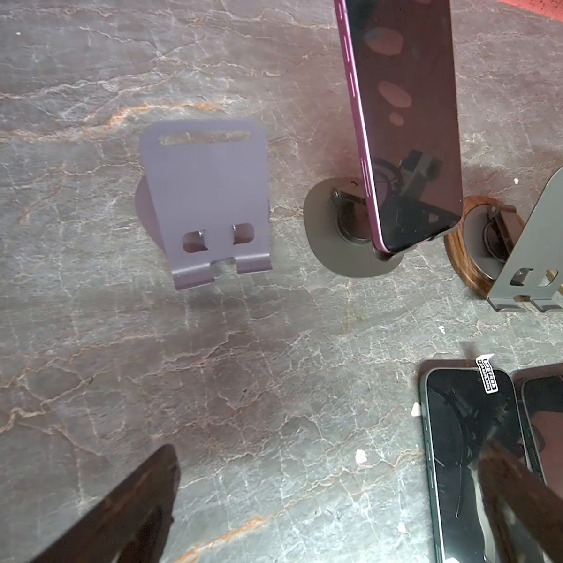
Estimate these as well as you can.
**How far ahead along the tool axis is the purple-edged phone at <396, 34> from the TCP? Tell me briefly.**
About 13.0 centimeters.

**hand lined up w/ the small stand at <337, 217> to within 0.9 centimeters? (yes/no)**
No.

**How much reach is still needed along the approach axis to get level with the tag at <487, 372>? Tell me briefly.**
Estimated 11.1 centimeters.

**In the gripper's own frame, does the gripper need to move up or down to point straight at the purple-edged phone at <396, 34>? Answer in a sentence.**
Move up.

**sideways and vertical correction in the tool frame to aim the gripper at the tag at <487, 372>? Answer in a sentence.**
It's 11.5 centimeters right and 6.8 centimeters down in the gripper's frame.

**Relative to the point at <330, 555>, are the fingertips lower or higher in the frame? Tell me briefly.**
In the frame, the fingertips appear higher than the point at <330, 555>.

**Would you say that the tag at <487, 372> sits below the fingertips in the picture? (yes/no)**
No.

